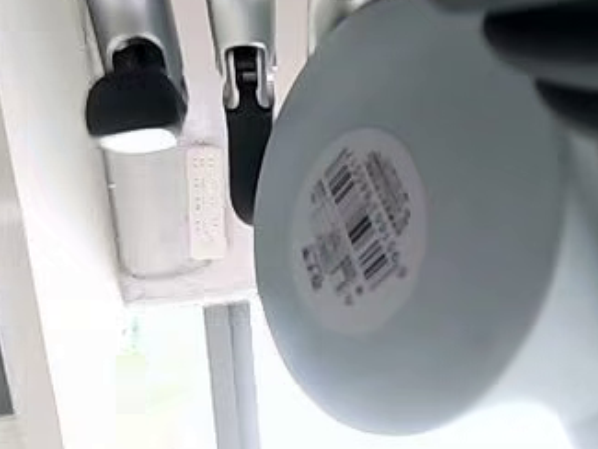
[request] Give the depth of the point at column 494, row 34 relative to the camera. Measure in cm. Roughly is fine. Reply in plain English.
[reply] The point at column 494, row 34 appears at a camera distance of 7 centimetres.
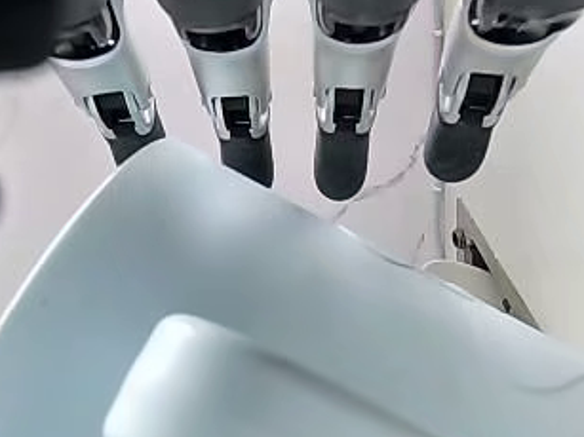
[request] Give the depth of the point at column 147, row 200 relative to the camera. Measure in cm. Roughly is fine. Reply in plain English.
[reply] The point at column 147, row 200 appears at a camera distance of 8 centimetres.
